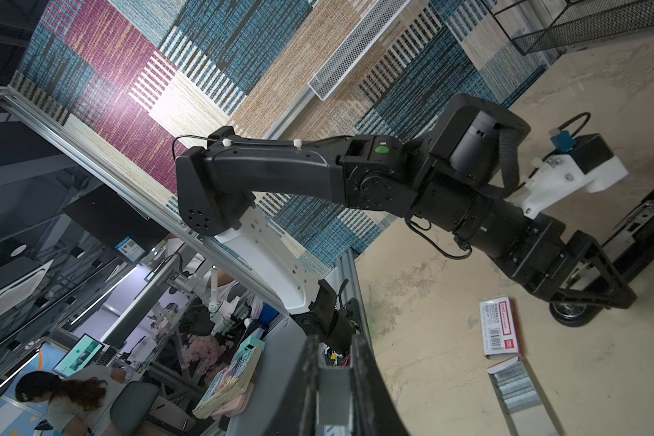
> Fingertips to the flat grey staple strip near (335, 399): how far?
roughly 1.5 centimeters
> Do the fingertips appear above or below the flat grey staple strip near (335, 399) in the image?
above
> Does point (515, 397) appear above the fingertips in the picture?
no
